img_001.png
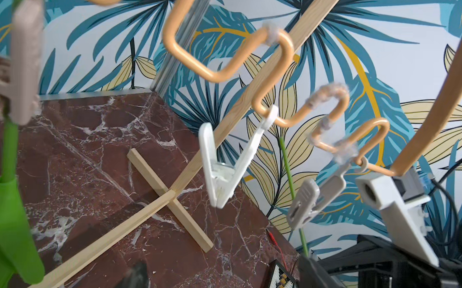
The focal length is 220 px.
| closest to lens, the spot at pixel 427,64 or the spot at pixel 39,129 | spot at pixel 39,129 |
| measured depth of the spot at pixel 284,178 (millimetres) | 689 |
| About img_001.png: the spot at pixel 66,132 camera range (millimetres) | 444 |
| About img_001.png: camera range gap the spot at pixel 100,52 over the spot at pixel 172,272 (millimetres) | 136 |
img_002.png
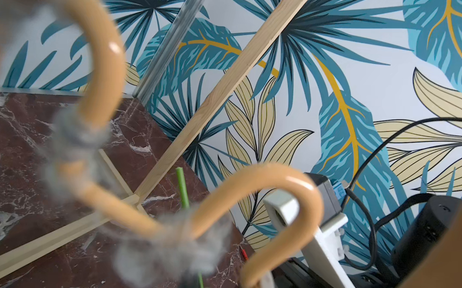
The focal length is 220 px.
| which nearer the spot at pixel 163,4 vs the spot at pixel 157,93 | spot at pixel 163,4 |
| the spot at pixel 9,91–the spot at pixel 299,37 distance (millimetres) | 665 |
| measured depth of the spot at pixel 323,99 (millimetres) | 562 |
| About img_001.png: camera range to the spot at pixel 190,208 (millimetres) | 523 |
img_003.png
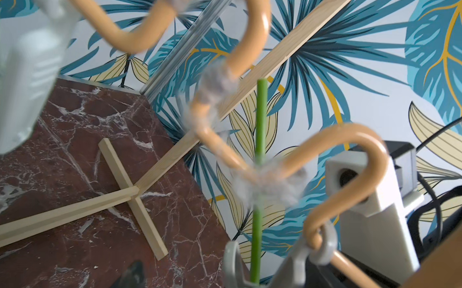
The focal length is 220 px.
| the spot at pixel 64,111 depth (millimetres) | 468 |
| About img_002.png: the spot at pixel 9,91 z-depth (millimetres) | 440 |
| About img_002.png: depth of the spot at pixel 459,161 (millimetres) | 479 |
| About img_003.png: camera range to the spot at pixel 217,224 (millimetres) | 655 |
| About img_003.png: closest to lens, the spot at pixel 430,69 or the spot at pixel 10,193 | spot at pixel 10,193 |
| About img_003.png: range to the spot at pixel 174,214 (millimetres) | 544 |
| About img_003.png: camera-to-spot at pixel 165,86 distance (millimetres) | 795 |
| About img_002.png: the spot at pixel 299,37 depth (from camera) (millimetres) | 564 |
